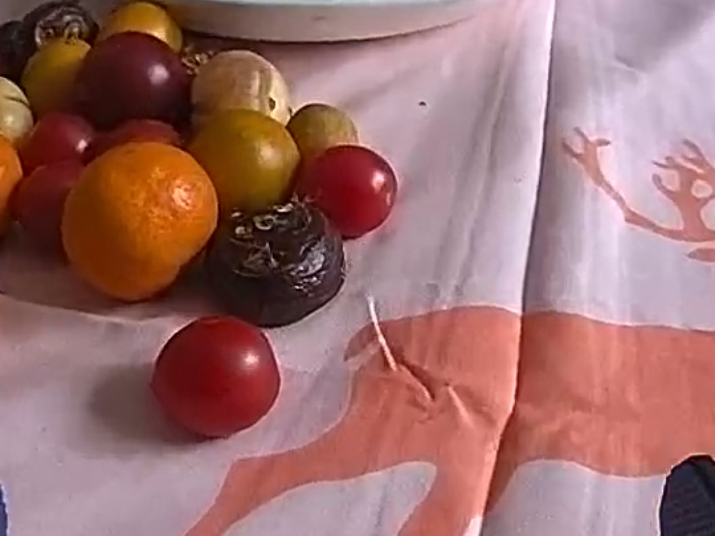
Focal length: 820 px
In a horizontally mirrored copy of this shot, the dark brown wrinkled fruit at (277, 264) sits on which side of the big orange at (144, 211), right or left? Left.
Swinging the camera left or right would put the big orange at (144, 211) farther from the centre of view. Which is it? Right.
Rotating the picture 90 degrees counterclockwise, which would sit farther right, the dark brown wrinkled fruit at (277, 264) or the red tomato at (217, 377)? The red tomato.
